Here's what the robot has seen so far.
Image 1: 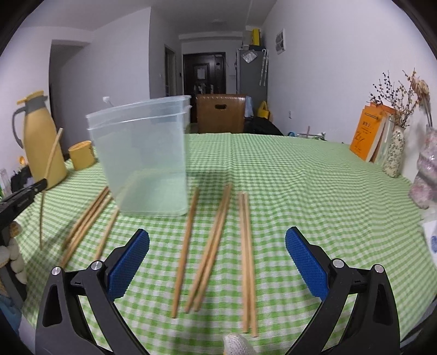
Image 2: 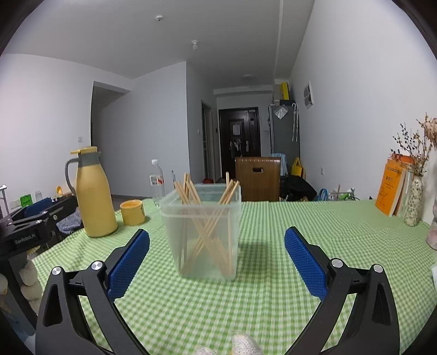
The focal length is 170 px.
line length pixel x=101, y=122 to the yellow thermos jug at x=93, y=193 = 158.4 inches
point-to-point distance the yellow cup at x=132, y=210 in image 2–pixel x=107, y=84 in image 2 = 126.0 inches
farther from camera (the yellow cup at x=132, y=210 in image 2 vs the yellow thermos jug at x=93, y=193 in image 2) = the yellow cup
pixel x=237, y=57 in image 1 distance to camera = 93.6 inches
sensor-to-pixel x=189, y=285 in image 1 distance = 6.3 inches
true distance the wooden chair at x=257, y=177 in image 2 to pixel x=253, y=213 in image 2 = 30.2 inches
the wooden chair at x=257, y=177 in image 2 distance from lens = 54.6 inches
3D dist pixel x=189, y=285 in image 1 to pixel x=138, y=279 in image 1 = 2.5 inches
